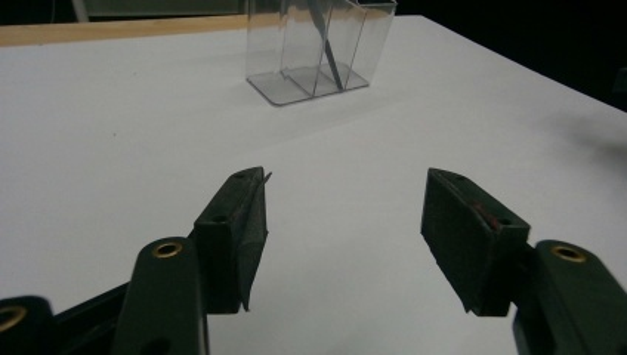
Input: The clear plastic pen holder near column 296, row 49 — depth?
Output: Roughly 26cm.
